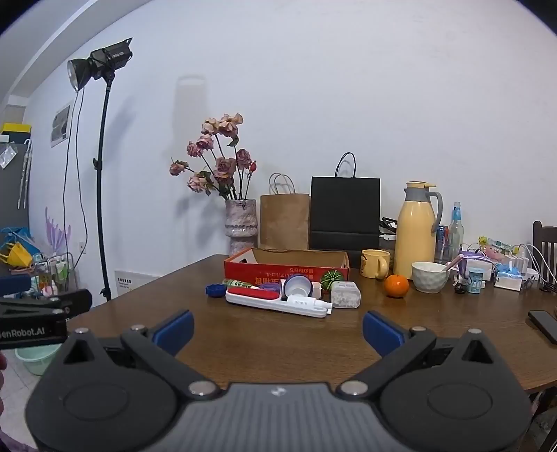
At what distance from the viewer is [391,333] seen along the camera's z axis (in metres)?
0.098

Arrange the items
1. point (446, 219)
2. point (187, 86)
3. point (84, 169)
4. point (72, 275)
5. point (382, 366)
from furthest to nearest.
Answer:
point (72, 275) > point (84, 169) > point (187, 86) > point (446, 219) > point (382, 366)

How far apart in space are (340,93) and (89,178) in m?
1.615

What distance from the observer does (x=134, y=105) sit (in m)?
1.173

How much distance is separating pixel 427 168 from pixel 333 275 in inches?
25.99

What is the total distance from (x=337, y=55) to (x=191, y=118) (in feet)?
2.476

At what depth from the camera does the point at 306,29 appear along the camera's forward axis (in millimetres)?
886

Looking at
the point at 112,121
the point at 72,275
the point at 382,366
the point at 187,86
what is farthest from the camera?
the point at 72,275

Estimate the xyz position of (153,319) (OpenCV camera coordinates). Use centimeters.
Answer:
(-26.7, 14.5, 48.8)

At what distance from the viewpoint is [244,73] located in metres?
1.002

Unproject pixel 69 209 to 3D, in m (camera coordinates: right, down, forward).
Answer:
(-1.605, -0.315, 1.464)

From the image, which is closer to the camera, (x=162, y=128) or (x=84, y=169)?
(x=162, y=128)

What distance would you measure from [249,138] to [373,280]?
0.776 meters

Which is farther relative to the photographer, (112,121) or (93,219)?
(93,219)

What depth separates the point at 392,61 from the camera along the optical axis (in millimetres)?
829

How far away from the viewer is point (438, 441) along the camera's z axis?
0.034 metres

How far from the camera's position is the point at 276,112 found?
100.4cm

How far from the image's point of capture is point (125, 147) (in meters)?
1.232

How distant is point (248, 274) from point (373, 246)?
1.543 feet

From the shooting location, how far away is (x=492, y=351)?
6.0 cm

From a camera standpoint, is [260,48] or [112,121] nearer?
[260,48]

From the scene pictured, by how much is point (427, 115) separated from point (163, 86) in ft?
4.365

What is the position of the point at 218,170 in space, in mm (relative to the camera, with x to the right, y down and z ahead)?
(-223, -292, 888)
